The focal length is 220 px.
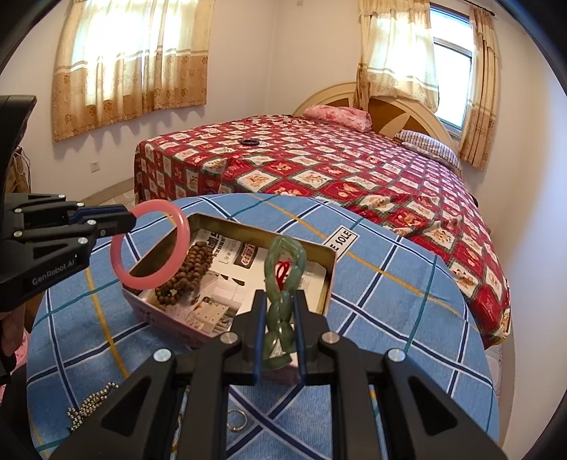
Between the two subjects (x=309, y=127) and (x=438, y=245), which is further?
(x=309, y=127)

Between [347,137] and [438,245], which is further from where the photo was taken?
[347,137]

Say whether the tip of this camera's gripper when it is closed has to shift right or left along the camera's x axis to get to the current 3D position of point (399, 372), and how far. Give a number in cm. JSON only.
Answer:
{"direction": "right", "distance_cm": 3.7}

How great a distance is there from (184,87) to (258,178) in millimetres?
1784

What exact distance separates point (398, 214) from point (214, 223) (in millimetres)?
375

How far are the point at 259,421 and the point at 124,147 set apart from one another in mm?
2089

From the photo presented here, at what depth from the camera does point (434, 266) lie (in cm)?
28.0

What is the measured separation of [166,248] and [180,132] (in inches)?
39.53

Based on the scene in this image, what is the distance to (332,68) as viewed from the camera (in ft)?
5.713

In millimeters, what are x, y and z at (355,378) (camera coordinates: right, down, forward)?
(23, 40, 51)

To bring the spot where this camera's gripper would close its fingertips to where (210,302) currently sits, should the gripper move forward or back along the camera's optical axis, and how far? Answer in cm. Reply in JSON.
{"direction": "forward", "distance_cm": 9.7}

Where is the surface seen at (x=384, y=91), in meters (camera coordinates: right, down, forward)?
(1.035, -1.436, 1.526)

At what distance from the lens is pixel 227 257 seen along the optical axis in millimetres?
282

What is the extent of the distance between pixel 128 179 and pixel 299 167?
1.794 m

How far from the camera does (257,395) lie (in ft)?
0.502

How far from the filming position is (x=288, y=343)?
0.095m

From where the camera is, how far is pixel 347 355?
6.2 centimetres

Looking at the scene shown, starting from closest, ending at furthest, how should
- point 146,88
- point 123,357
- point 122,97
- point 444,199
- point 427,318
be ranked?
1. point 123,357
2. point 427,318
3. point 444,199
4. point 122,97
5. point 146,88

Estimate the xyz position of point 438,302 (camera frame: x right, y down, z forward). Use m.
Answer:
(0.220, 0.083, 0.228)

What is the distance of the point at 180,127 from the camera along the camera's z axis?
178.9 centimetres

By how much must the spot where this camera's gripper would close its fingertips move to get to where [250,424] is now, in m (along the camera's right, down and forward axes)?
(-0.023, 0.115, 0.001)

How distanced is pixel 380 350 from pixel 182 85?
2228mm

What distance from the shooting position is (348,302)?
239 mm

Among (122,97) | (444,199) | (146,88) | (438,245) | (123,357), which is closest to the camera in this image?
(123,357)

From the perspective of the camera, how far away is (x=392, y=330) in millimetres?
206

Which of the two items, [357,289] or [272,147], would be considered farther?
[272,147]

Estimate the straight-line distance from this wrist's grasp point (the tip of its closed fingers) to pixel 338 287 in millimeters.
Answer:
151
